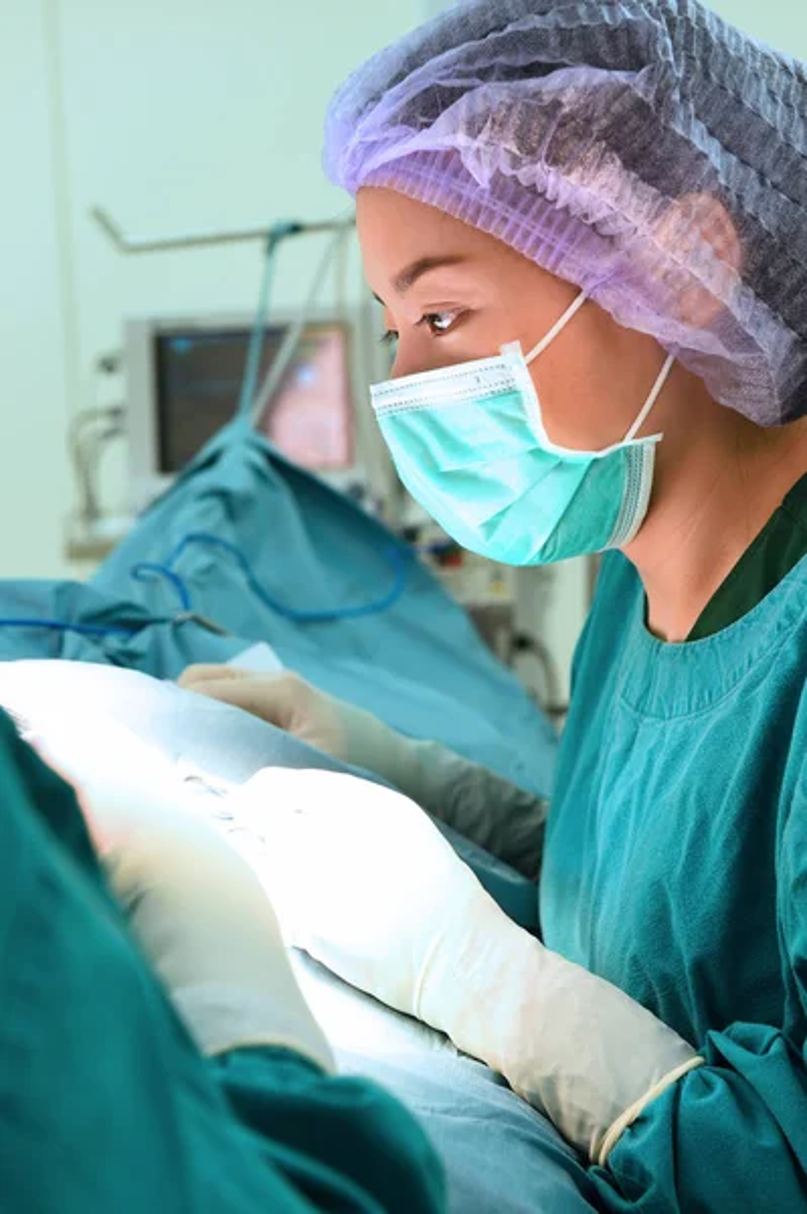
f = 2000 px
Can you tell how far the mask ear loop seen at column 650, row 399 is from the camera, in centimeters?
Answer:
roughly 109.2 centimeters
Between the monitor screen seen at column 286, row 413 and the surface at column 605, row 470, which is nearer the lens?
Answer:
the surface at column 605, row 470
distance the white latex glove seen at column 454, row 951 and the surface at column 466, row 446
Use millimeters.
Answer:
roughly 300 millimeters
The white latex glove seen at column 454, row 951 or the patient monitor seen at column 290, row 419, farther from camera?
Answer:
the patient monitor
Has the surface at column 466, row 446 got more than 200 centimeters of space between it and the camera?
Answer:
no
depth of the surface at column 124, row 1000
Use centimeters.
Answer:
roughly 63.6 centimeters
